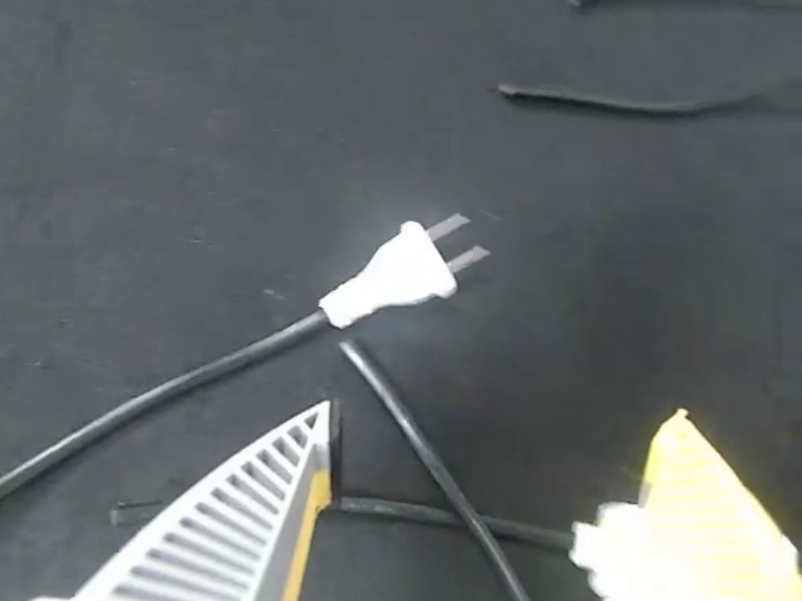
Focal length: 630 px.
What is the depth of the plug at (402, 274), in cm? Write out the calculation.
Physical span ≈ 2.3 cm
Endpoints: (379, 248), (426, 300)
Span in pixels = √((426 - 379)² + (300 - 248)²) = 70 px
Distance from the camera = focal length × physical span / span in pixels = 630 × 2.3 / 70 = 20.7 cm
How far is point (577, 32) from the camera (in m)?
0.24
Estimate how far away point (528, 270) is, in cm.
21.3
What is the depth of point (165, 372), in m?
0.19
